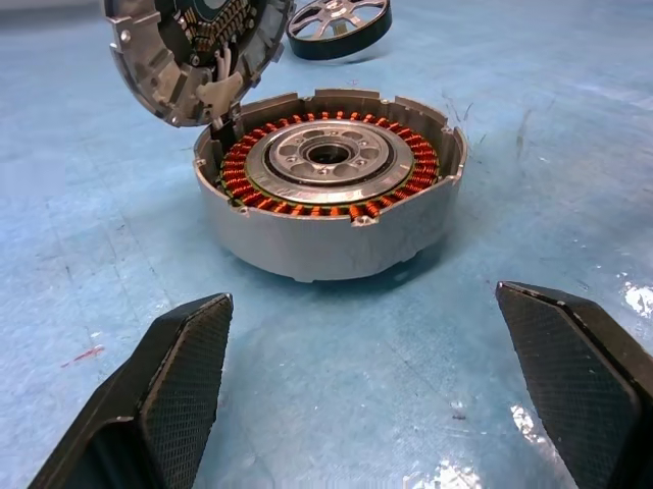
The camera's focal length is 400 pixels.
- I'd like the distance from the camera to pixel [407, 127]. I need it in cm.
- The camera is 16.1 cm from pixel [407, 127].
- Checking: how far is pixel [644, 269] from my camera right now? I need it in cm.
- 13.8 cm.
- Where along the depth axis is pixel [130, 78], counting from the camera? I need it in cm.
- I'd say 10.5 cm.
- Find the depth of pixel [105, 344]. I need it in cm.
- That's 12.0 cm.
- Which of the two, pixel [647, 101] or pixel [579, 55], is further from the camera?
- Pixel [579, 55] is the farther one.
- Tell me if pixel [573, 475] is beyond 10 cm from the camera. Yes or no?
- No
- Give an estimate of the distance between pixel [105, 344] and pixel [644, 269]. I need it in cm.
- Just about 18.0 cm.
